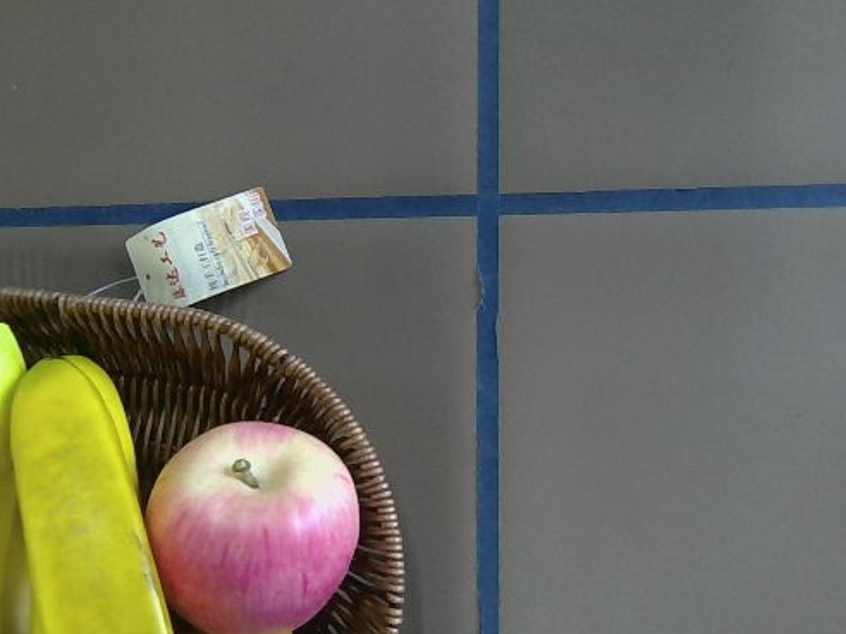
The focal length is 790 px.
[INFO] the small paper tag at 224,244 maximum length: 7.0 centimeters
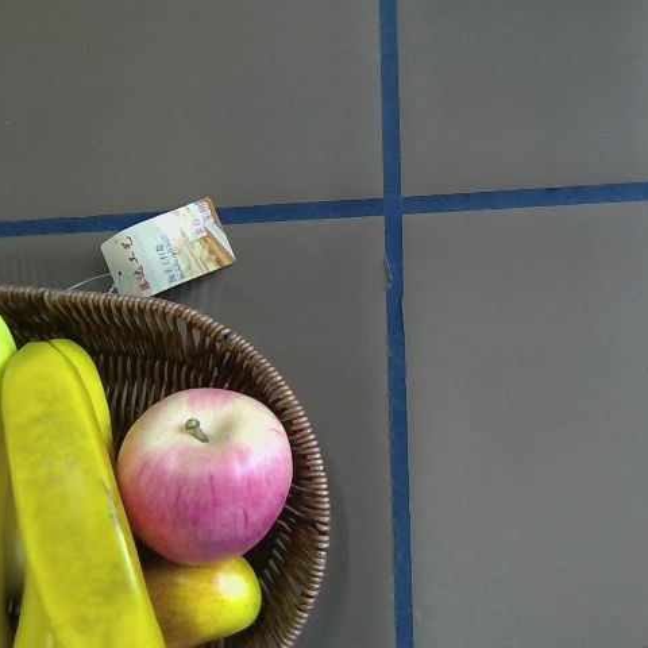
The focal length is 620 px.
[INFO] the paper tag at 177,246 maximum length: 7.0 centimeters
